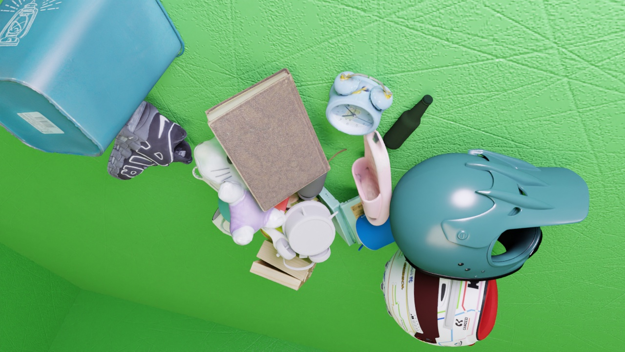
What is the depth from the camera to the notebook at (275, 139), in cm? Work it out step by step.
Edge pixels: (244, 89), (299, 190)
Actual size across the line of sight ≈ 18.8 cm
Size in pixels = √((299 - 244)² + (190 - 89)²) = 115 px
Focal length ≈ 450 px
Distance from the camera = focal length × actual size / size in pixels = 450 × 18.8 / 115 = 73.6 cm
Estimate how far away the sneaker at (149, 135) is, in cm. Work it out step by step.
Edge pixels: (108, 160), (192, 160)
Actual size across the line of sight ≈ 17.5 cm
Size in pixels = 192 - 108 = 84 px
Distance from the camera = focal length × actual size / size in pixels = 450 × 17.5 / 84 = 93.8 cm
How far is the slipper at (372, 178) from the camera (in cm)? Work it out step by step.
Edge pixels: (369, 133), (375, 225)
Actual size across the line of sight ≈ 16.2 cm
Size in pixels = √((375 - 369)² + (225 - 133)²) = 92 px
Distance from the camera = focal length × actual size / size in pixels = 450 × 16.2 / 92 = 79.2 cm
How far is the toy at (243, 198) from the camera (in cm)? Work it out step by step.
Edge pixels: (204, 141), (259, 229)
Actual size across the line of sight ≈ 19.1 cm
Size in pixels = √((259 - 204)² + (229 - 141)²) = 104 px
Distance from the camera = focal length × actual size / size in pixels = 450 × 19.1 / 104 = 82.6 cm
